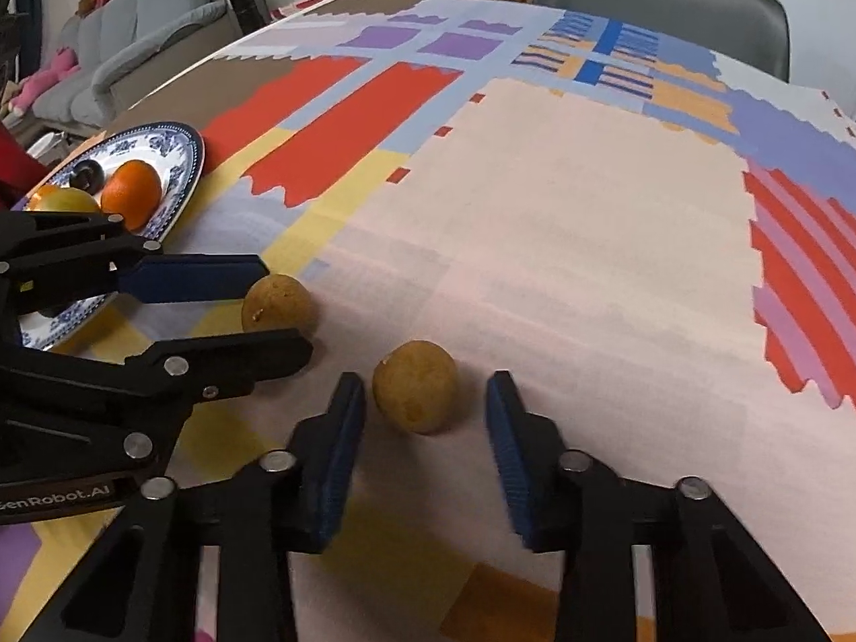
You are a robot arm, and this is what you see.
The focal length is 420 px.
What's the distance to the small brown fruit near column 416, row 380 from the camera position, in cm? around 10.7 centimetres
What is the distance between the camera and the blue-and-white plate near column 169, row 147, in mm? around 240 millimetres
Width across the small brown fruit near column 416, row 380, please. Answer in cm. around 2.4 centimetres
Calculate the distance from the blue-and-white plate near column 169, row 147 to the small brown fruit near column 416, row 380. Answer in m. around 0.249 metres
